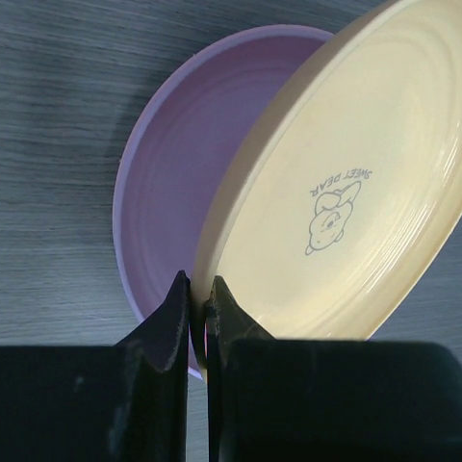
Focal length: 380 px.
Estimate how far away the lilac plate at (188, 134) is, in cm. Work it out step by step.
Physical size: about 15.5 cm
Edges: (119, 272), (264, 27)
Apparent size = sqrt((264 - 119)^2 + (272 - 27)^2) = 285 px
Distance from the camera = focal length * physical size / apparent size = 380 * 15.5 / 285 = 20.7 cm
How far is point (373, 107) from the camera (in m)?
0.164
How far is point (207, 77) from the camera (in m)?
0.201
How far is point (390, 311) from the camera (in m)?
0.232
